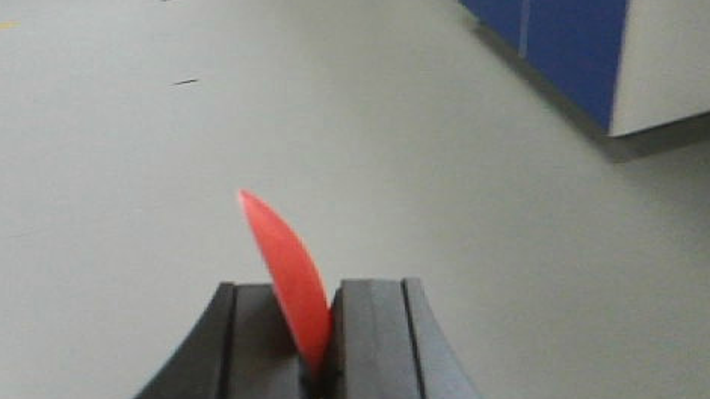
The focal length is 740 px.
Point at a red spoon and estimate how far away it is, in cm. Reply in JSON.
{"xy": [299, 290], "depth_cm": 10.5}
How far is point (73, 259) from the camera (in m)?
1.616
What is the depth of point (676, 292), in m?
1.374
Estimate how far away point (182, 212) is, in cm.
170.8
